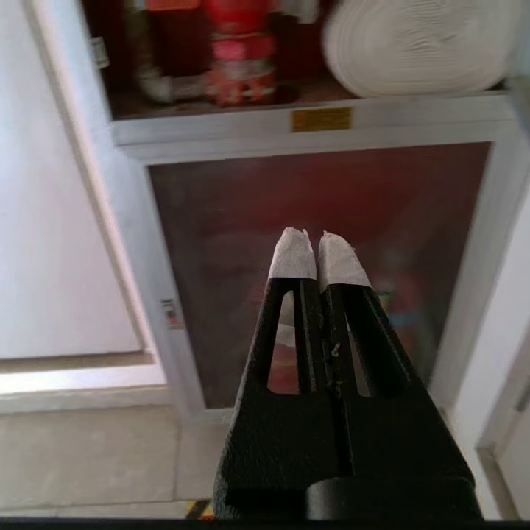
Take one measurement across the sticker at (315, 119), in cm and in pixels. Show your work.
Actual size ≈ 9.0 cm
Endpoints: (291, 120), (352, 118)
Size in pixels = sqrt((352 - 291)^2 + (120 - 118)^2) = 61 px
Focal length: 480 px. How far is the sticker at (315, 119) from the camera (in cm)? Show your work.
Depth = focal length * actual size / size in pixels = 480 * 9.0 / 61 = 70.8 cm
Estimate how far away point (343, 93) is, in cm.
72.5
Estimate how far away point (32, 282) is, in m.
1.18
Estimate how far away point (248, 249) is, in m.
0.86
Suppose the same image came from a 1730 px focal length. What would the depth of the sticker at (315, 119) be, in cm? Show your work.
Depth = focal length * actual size / size in pixels = 1730 * 9.0 / 61 = 255.2 cm
